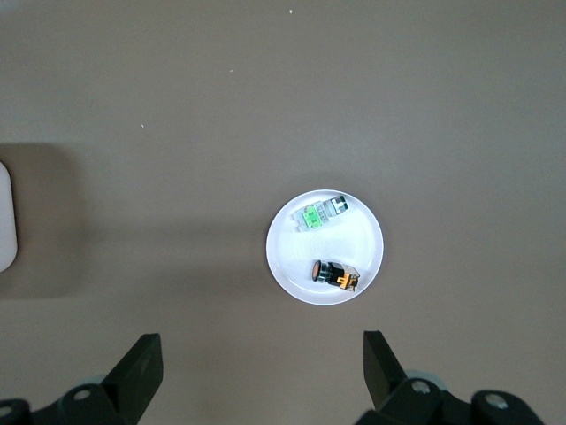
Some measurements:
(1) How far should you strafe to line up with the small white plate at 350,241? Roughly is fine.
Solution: 12 centimetres to the right.
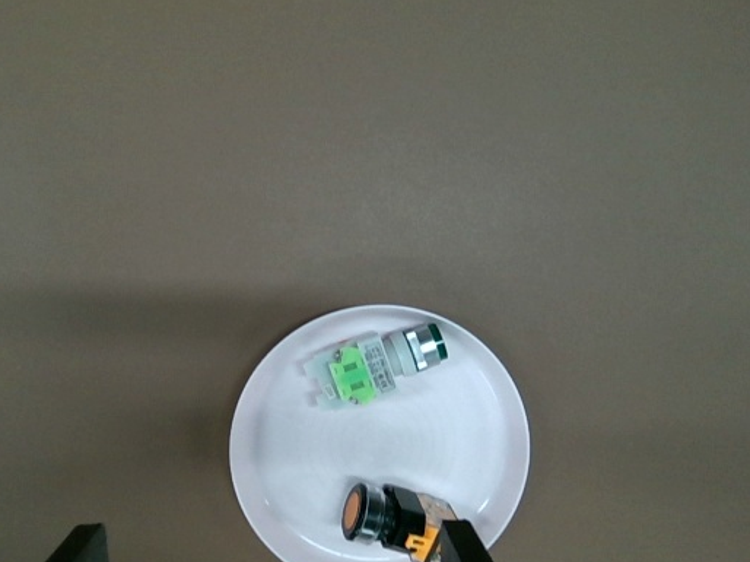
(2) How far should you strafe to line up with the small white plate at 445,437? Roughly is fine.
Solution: 10 centimetres to the right.
